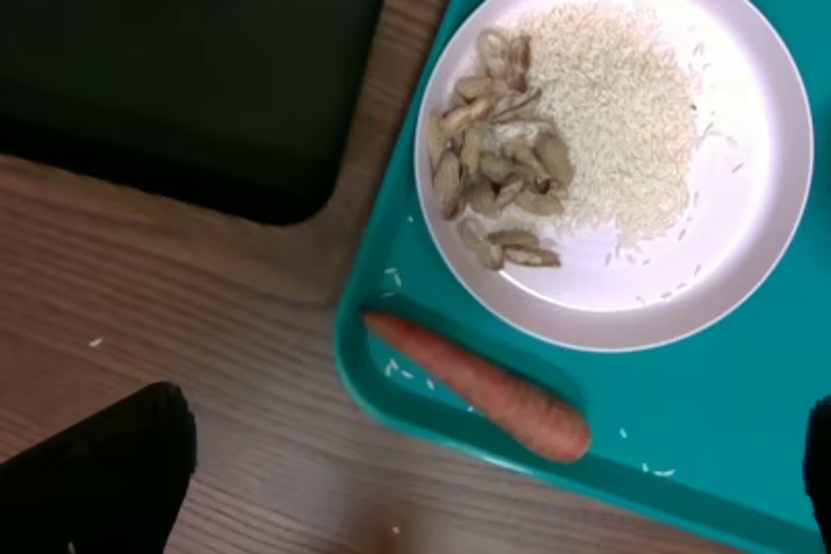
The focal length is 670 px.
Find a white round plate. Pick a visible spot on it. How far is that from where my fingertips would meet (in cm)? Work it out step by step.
Where the fingertips would meet: pixel (495, 421), depth ≈ 9.5 cm
White round plate: pixel (635, 302), depth ≈ 33.8 cm
Forward = object depth − fingertip depth = 33.8 − 9.5 = 24.3 cm
Right of the fingertips ≈ 6.8 cm
Down from the fingertips ≈ 2.6 cm
Straight-line distance = √(forward² + right² + down²) = √(24.3² + 6.8² + 2.6²) = 25.4 cm
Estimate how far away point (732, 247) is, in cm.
33.5
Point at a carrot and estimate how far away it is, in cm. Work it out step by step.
Pixel: (544, 422)
Edges: (362, 317), (588, 450)
Span in pixels = √((588 − 362)² + (450 − 317)²) = 262 px
Real span ≈ 12.7 cm
Depth = focal length × real span ÷ span in pixels = 670 × 12.7 ÷ 262 = 32.5 cm
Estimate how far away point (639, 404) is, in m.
0.346
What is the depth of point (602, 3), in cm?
32.1
